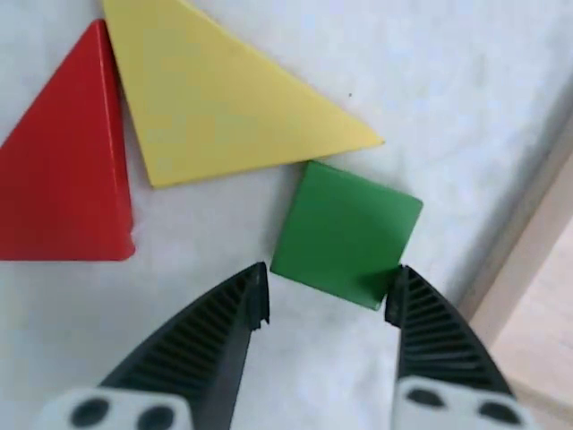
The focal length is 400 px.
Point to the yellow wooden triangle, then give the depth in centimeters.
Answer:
(224, 98), 12.0 centimeters

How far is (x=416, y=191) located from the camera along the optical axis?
0.13m

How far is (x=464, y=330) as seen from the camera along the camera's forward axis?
3.84 inches

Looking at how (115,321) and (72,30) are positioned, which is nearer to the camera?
(72,30)

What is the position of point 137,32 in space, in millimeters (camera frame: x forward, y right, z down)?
(118, -46, -53)

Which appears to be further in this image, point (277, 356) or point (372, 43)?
point (277, 356)

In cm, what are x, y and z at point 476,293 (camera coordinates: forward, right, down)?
(13.1, 5.9, 2.5)

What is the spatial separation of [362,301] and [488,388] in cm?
5.3

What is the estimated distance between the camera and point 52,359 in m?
0.15

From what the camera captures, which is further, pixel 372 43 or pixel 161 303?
pixel 161 303

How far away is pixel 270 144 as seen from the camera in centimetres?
12.2

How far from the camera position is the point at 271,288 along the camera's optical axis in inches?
5.45

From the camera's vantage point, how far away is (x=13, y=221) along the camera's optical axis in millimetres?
132

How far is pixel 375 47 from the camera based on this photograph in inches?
4.68

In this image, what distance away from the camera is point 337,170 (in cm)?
12.2

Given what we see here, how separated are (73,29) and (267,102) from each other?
6.2 centimetres

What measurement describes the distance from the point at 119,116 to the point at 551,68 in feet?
0.42

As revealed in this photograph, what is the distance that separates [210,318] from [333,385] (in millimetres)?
67
